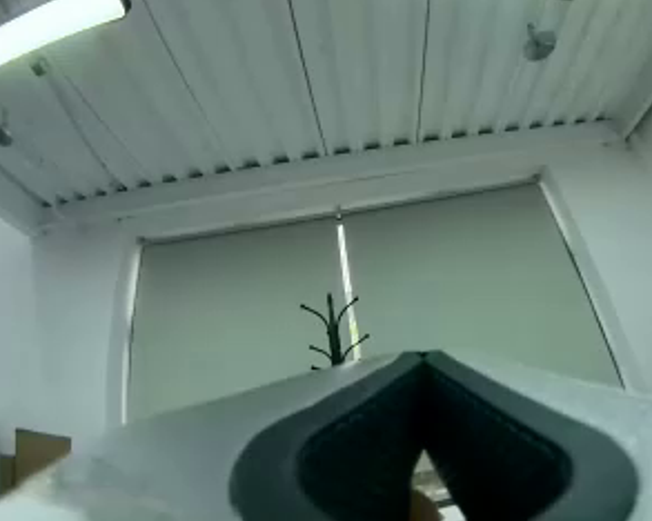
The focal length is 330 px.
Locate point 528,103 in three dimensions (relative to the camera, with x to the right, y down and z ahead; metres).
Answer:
(1.456, -1.115, 1.953)

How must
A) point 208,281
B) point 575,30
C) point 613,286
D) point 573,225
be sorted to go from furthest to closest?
1. point 208,281
2. point 573,225
3. point 613,286
4. point 575,30

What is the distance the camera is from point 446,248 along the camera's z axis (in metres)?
2.33

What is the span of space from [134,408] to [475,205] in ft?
9.61

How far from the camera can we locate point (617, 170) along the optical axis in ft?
6.64

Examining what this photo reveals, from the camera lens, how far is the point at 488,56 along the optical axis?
5.240 feet

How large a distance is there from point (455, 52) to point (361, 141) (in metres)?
0.94

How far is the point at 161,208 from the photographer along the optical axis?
2.64 m

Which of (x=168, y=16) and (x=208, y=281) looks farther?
(x=208, y=281)

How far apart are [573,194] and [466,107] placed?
42.75 inches

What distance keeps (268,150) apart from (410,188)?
1090 mm

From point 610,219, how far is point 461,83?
1.54m

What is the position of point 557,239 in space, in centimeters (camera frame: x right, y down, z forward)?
(173.2, -9.2, 216.2)

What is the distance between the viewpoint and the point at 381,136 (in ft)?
7.49

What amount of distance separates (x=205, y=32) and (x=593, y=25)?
2296 mm

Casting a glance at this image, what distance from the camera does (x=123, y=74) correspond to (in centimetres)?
166.0

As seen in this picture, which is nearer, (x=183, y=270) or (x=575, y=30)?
(x=575, y=30)

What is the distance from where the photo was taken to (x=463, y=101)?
6.404 ft

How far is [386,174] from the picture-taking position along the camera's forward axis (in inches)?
94.73

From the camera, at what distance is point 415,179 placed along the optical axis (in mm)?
2416

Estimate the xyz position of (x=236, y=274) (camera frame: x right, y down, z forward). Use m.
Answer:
(-0.660, 0.116, 2.583)

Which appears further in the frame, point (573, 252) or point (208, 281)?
point (208, 281)

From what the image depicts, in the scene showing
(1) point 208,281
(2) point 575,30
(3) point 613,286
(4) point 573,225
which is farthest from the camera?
(1) point 208,281
